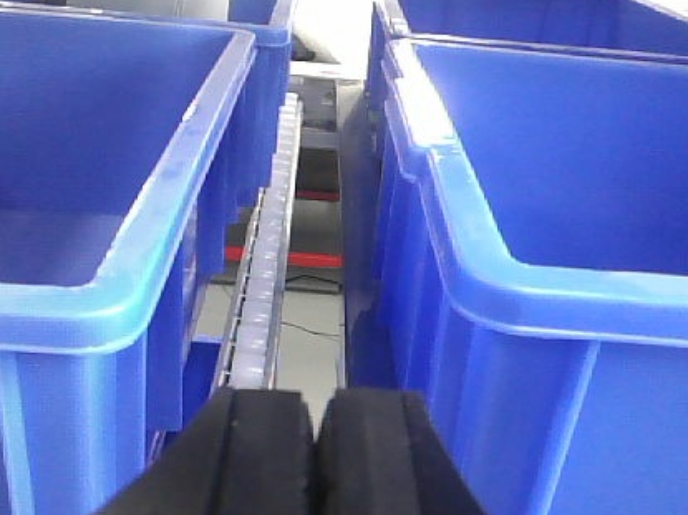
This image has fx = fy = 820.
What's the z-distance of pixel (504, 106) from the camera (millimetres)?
Around 598 millimetres.
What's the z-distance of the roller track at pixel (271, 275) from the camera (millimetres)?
Around 655 millimetres.
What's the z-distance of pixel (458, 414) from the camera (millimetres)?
Around 284 millimetres.
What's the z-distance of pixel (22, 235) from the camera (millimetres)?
Around 624 millimetres.
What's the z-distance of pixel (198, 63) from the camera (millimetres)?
Around 617 millimetres.
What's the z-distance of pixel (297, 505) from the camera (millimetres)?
Around 88 millimetres.
